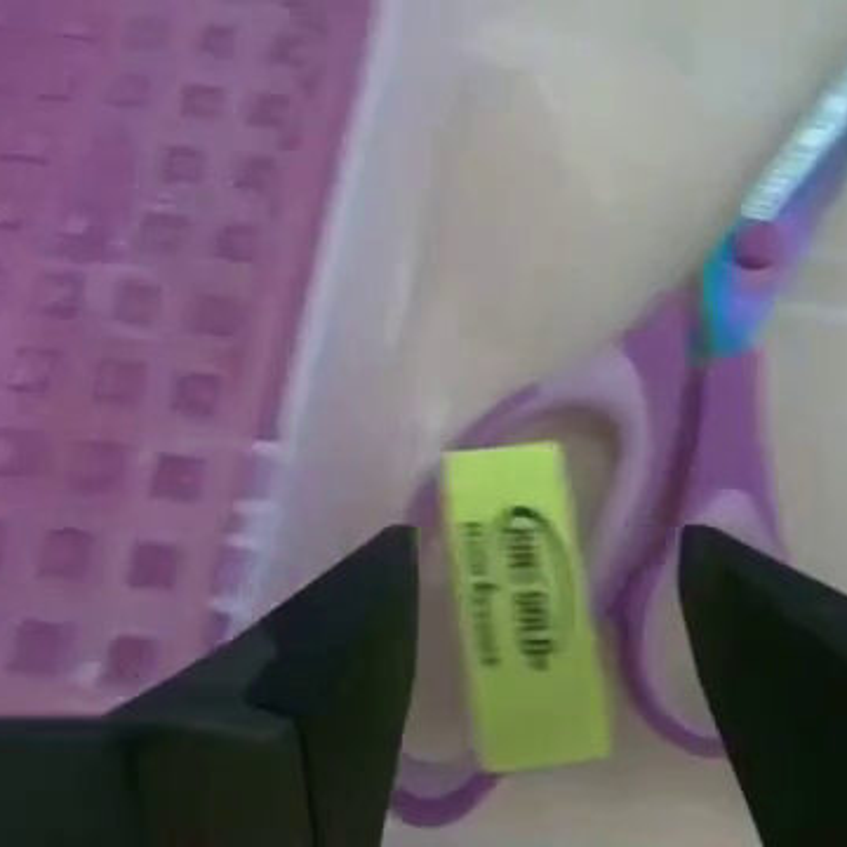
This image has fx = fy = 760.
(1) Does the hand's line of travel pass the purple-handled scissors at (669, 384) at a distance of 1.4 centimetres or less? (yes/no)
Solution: no
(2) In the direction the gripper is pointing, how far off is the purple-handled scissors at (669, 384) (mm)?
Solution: Estimated 37 millimetres.
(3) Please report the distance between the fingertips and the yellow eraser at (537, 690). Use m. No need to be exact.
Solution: 0.02 metres, roughly.
